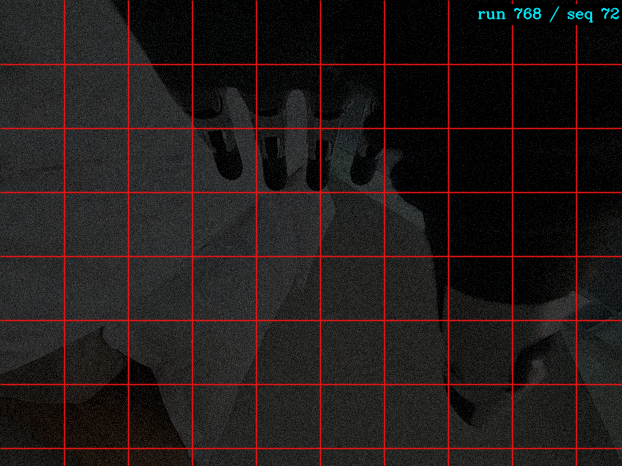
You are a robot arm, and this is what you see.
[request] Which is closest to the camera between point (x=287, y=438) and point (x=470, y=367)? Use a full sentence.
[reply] Checking point (x=287, y=438) against point (x=470, y=367), the one with less depth is point (x=470, y=367).
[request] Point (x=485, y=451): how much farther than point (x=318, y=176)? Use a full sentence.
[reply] The range offset of point (x=485, y=451) beyond point (x=318, y=176) is 74.3 cm.
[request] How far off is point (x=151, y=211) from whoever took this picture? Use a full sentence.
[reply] Measured from the camera, point (x=151, y=211) is 31.2 cm away.
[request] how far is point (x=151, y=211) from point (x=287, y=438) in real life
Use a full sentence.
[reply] The estimated distance from point (x=151, y=211) to point (x=287, y=438) is 60.8 cm.
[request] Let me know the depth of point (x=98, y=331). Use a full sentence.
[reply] The depth of point (x=98, y=331) is 45.4 cm.
